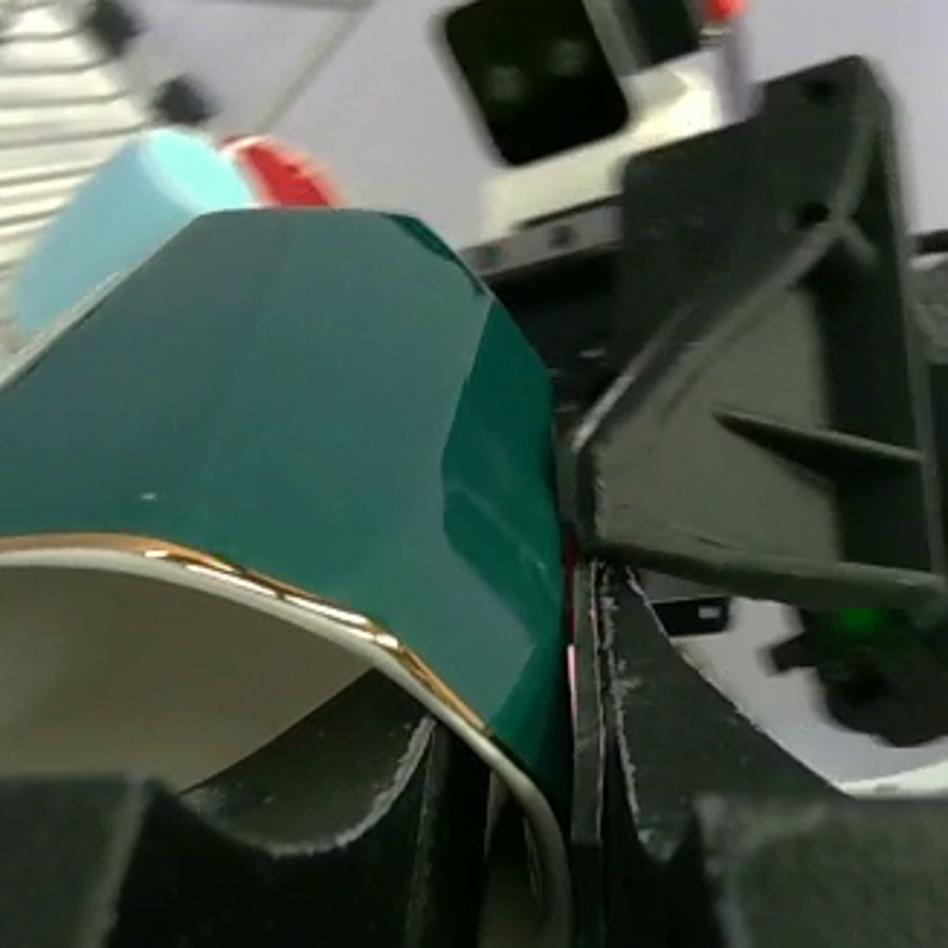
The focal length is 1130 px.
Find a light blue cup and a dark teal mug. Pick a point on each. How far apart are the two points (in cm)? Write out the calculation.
Light blue cup: at (166, 178), depth ≈ 47.6 cm
Dark teal mug: at (256, 482), depth ≈ 10.1 cm
Offset across the image ≈ 19.4 cm
Depth offset = 47.6 − 10.1 = 37.5 cm
Total distance = √(offset across the image² + depth offset²) = √(19.4² + 37.5²) = 42.2 cm
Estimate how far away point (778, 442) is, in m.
0.18
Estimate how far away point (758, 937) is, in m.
0.03
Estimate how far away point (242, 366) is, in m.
0.12
